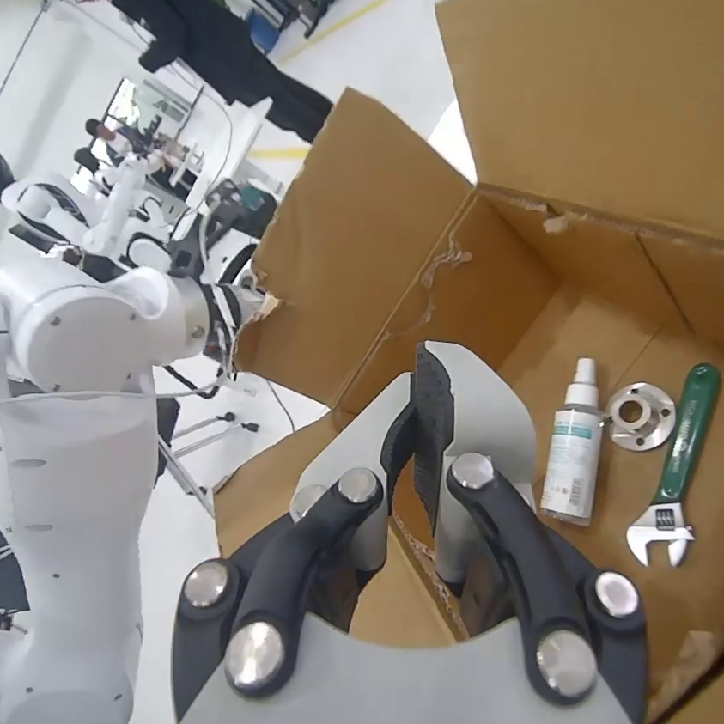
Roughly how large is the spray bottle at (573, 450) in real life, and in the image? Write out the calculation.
Physical size ≈ 13.5 cm
Edges: (564, 521), (587, 358)
Size in pixels = sqrt((587 - 564)^2 + (521 - 358)^2) = 165 px
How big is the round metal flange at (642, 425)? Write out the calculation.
Physical size ≈ 5.4 cm
Edges: (637, 383), (646, 450)
Size in pixels = sqrt((646 - 637)^2 + (450 - 383)^2) = 68 px
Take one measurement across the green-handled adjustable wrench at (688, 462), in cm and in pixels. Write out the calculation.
Physical size ≈ 12.4 cm
Edges: (658, 541), (720, 380)
Size in pixels = sqrt((720 - 658)^2 + (541 - 380)^2) = 173 px
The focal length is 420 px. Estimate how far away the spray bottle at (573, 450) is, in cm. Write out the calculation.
Depth = focal length * physical size / size in pixels = 420 * 13.5 / 165 = 34.4 cm
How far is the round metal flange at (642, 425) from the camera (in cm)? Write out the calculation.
Depth = focal length * physical size / size in pixels = 420 * 5.4 / 68 = 33.4 cm
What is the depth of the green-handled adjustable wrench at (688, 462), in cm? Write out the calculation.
Depth = focal length * physical size / size in pixels = 420 * 12.4 / 173 = 30.1 cm
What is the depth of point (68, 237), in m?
1.493
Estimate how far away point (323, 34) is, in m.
3.965
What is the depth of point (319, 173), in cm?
30.4
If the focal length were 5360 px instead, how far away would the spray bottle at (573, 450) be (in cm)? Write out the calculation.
Depth = focal length * physical size / size in pixels = 5360 * 13.5 / 165 = 438.5 cm
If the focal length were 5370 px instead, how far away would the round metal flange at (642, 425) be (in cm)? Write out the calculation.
Depth = focal length * physical size / size in pixels = 5370 * 5.4 / 68 = 426.4 cm
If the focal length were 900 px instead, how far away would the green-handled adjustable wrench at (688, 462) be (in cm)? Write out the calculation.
Depth = focal length * physical size / size in pixels = 900 * 12.4 / 173 = 64.5 cm
